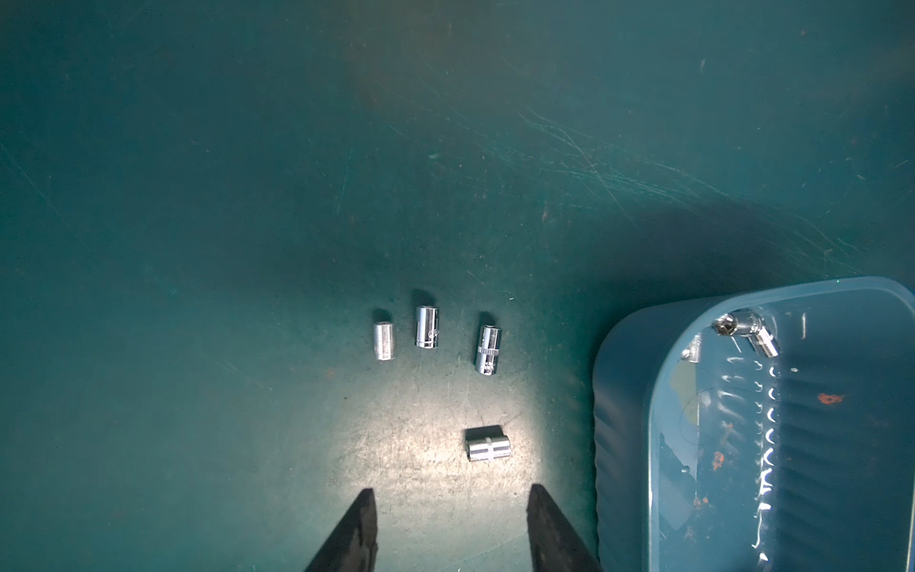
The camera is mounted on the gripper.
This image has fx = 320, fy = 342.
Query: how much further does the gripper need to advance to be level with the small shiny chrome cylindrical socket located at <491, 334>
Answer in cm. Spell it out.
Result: Nine centimetres
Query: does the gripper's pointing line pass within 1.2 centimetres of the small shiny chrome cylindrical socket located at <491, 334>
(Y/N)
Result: N
